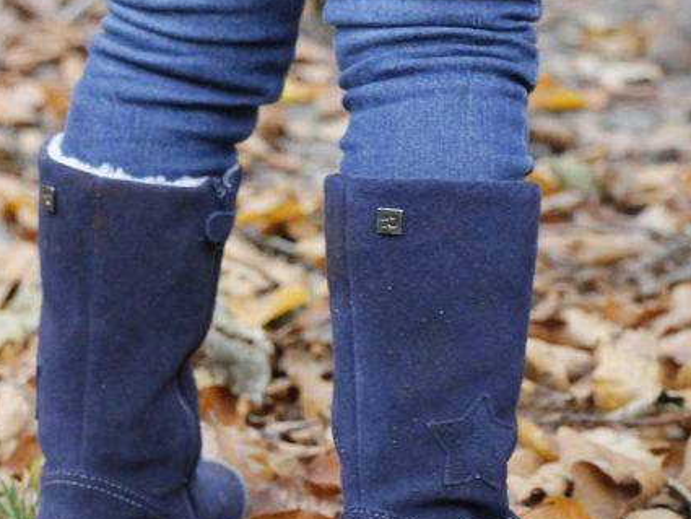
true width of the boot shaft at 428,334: 0.10 metres
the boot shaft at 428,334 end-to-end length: 0.17 metres
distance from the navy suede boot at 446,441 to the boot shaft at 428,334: 0.05 metres
